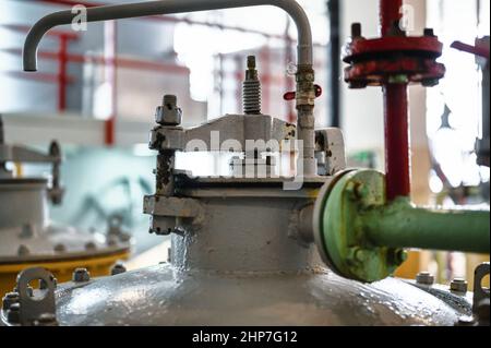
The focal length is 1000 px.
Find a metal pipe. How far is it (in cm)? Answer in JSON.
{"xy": [396, 141], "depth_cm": 185.6}
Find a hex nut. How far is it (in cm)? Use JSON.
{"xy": [168, 111], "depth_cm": 203.1}
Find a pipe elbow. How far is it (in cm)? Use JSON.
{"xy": [39, 35], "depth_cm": 218.5}
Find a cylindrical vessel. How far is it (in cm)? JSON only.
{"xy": [247, 274], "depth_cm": 205.5}
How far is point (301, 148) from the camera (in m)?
2.09
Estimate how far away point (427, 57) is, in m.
1.78
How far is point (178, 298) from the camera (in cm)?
197.5
